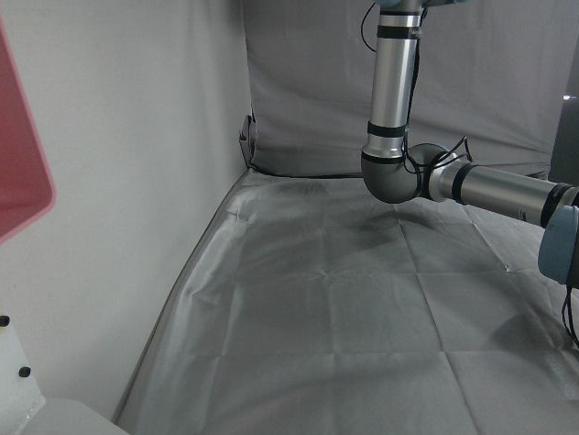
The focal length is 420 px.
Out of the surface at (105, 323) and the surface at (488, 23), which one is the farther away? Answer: The surface at (488, 23), I'd say.
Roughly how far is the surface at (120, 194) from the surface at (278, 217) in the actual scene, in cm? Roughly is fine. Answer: It's about 52 cm.
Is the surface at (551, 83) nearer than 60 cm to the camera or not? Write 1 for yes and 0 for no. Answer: 0
